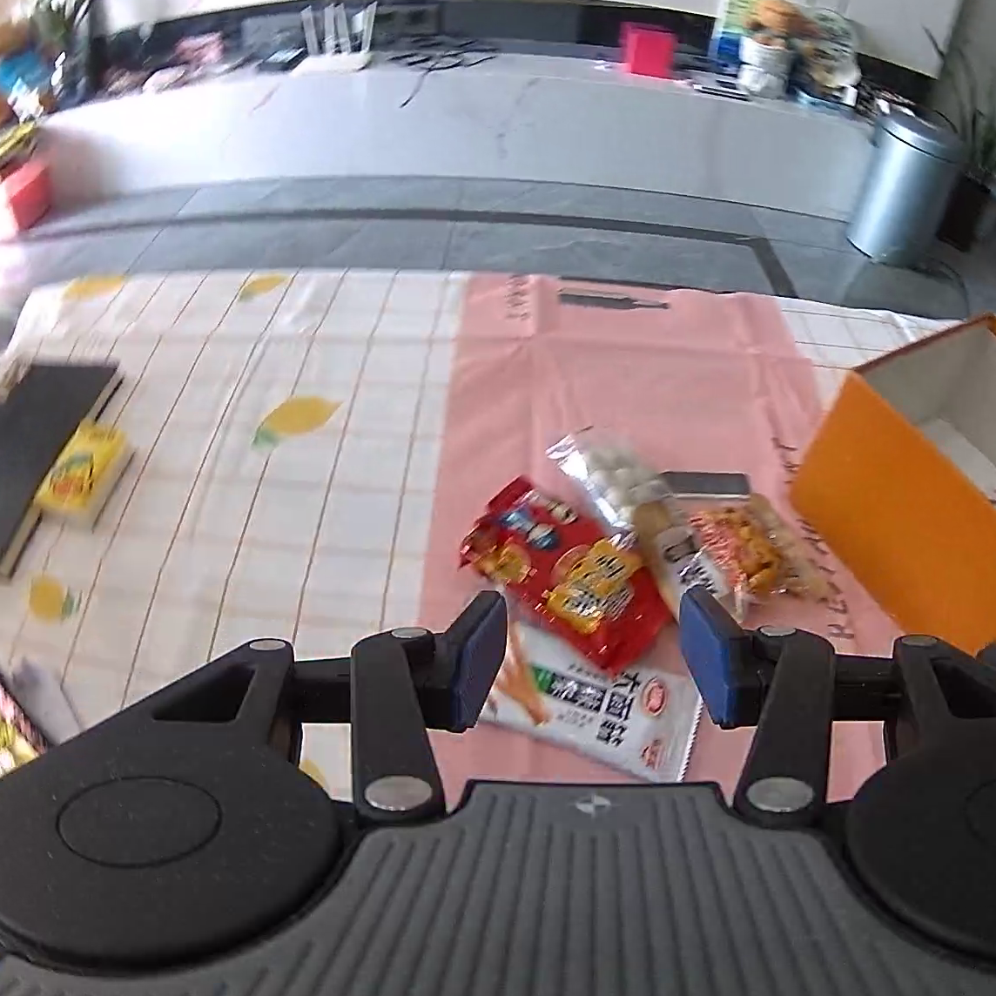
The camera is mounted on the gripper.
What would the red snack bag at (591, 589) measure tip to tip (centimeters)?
11.2 centimeters
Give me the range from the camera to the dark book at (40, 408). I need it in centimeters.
36.4 centimeters
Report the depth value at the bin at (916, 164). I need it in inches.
53.7 inches
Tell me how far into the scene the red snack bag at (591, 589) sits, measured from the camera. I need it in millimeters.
325 millimeters
